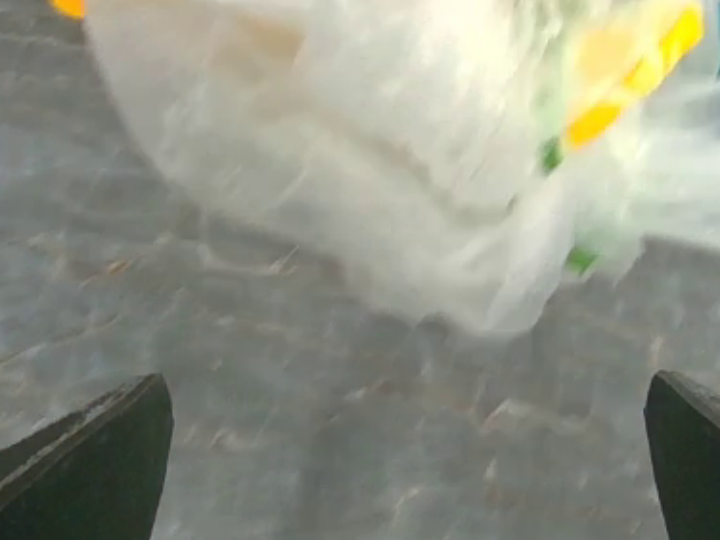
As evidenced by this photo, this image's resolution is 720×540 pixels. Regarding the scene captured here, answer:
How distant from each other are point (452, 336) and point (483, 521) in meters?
0.065

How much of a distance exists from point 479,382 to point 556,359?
3.0 cm

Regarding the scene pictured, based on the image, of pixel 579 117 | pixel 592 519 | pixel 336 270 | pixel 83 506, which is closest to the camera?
pixel 83 506

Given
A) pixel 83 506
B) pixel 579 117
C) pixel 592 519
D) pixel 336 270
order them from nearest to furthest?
pixel 83 506 < pixel 579 117 < pixel 592 519 < pixel 336 270

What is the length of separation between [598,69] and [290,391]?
151mm

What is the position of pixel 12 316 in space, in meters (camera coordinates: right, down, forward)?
(-0.117, 0.016, 0.288)

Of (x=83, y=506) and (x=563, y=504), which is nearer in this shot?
(x=83, y=506)

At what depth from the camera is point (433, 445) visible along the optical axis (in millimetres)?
281

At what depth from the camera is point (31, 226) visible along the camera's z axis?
30.0cm

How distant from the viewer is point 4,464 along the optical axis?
0.346 feet

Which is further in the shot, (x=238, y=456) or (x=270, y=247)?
(x=270, y=247)

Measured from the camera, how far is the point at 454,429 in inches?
11.15

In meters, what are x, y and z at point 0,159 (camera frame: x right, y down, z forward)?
(-0.128, -0.039, 0.308)

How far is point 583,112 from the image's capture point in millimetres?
191

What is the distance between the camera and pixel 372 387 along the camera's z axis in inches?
11.29

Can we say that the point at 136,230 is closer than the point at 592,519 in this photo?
No

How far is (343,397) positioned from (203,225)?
81 millimetres

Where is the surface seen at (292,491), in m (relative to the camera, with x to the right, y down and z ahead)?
(-0.022, 0.073, 0.273)

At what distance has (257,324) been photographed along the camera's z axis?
0.293 meters

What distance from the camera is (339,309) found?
0.972ft

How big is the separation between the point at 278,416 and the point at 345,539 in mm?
46

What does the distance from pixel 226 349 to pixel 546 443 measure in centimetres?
11.5

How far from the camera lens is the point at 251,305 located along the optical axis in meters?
0.295
